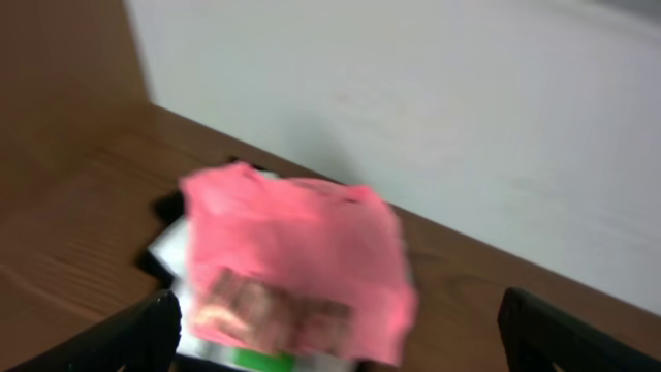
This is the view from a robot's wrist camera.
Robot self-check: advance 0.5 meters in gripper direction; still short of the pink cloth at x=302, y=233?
no

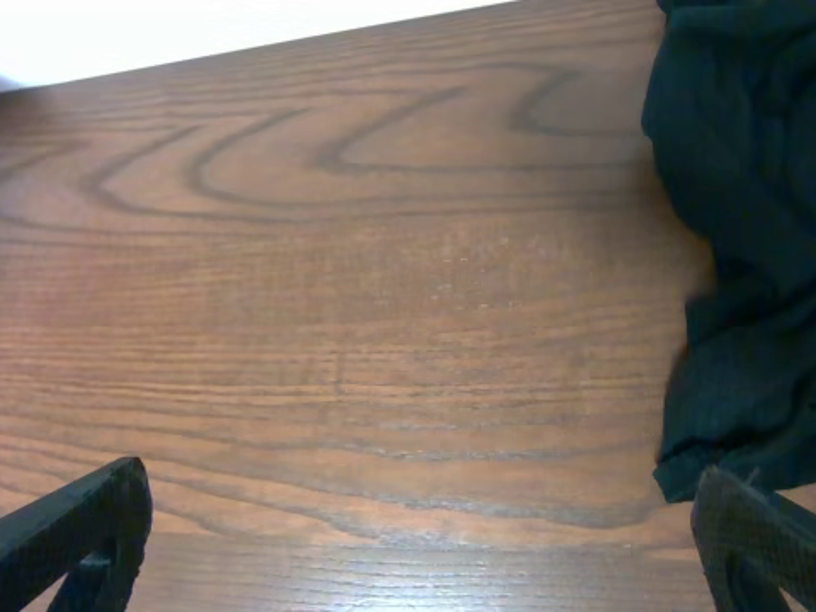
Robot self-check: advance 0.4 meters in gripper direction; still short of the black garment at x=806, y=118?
no

